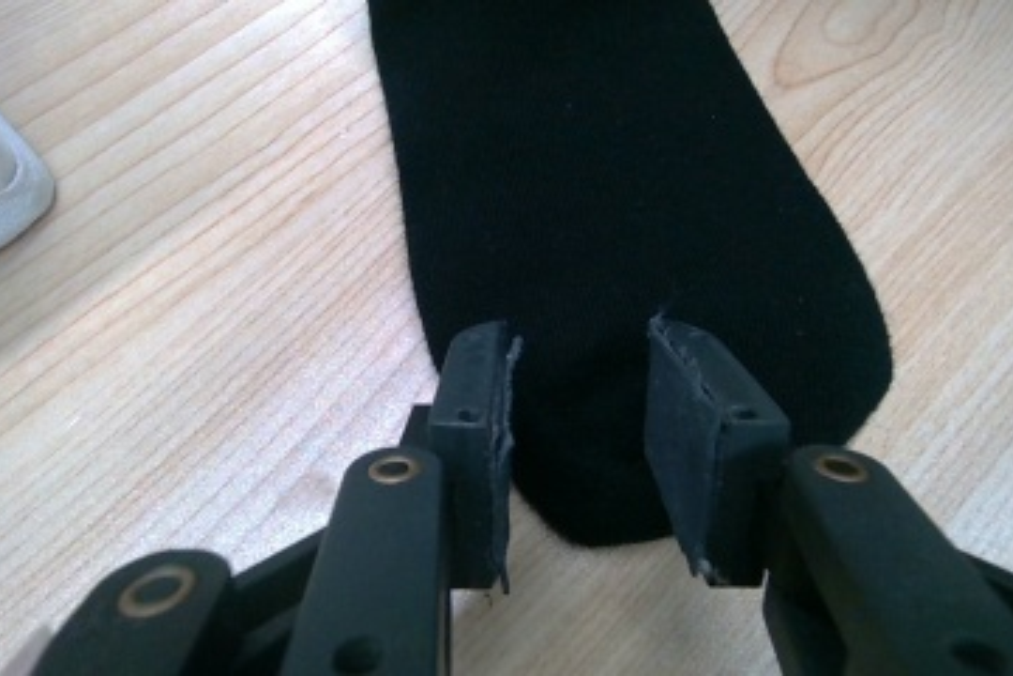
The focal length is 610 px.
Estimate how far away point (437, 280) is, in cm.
12.1
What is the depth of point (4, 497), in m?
0.111
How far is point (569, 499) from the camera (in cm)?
9.8
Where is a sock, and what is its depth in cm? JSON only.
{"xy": [612, 201], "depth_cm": 13.0}
